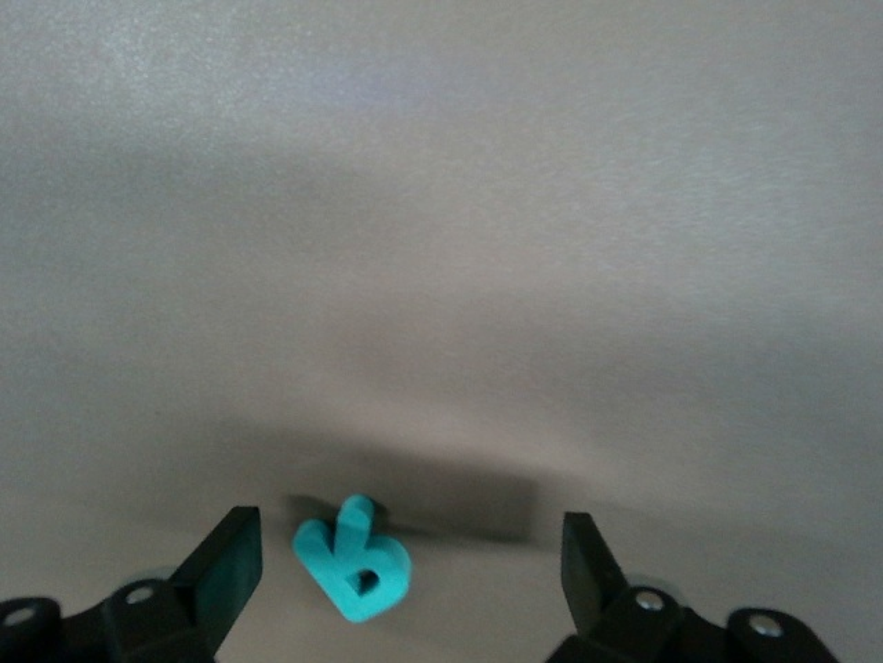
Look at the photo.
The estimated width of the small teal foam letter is 24 mm.
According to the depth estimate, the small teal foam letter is 152 mm from the camera.
